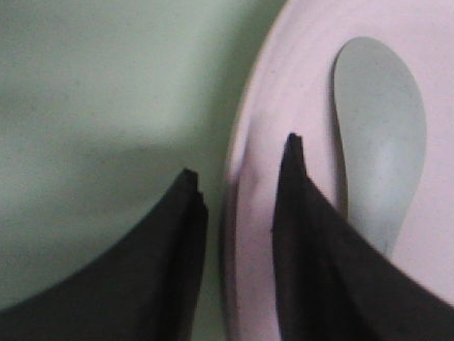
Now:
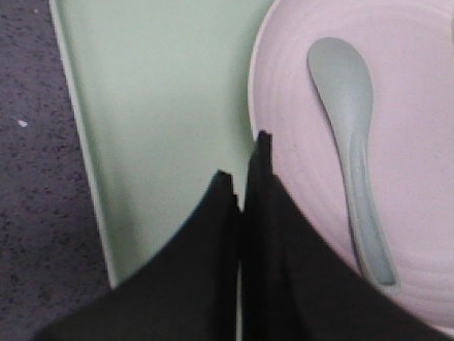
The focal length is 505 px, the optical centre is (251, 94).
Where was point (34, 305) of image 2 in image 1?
out of view
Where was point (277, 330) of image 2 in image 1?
on the gripper
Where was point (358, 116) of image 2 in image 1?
[390, 193]
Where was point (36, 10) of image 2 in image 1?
out of view
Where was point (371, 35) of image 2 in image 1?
[428, 53]
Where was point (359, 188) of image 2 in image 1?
hidden
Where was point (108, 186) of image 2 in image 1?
out of view
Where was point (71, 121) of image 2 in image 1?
out of view
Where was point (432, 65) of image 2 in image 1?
out of view
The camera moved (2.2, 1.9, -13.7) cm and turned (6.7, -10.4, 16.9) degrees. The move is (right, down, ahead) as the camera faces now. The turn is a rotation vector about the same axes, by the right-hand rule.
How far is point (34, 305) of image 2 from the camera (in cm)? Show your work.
In image 1: out of view, so can't triangulate
Estimated depth ≈ 22.4 cm
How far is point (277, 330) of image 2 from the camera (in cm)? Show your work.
In image 1: it moves with the camera, so can't triangulate
Estimated depth ≈ 7.0 cm
